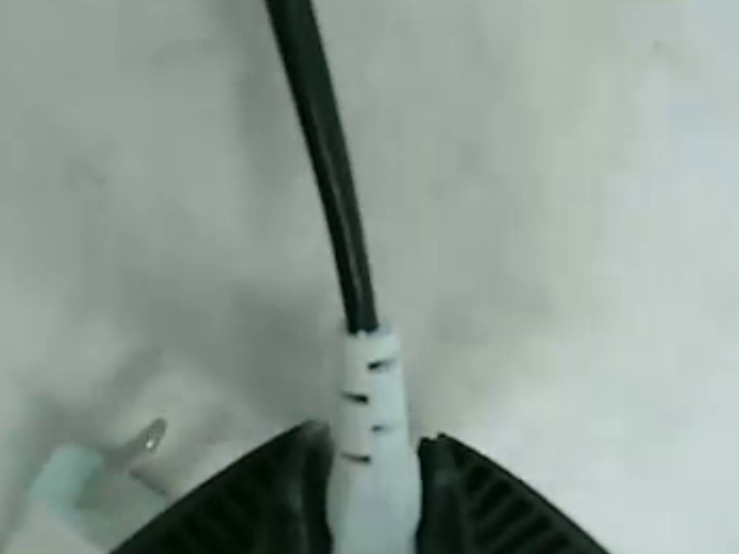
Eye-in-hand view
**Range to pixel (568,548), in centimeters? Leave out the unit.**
10.4

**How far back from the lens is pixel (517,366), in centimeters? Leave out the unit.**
12.0

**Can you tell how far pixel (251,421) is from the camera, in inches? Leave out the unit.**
5.0

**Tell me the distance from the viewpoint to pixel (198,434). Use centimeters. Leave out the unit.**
12.7

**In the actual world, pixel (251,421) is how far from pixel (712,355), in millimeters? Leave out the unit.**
60

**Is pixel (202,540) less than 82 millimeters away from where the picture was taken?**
no

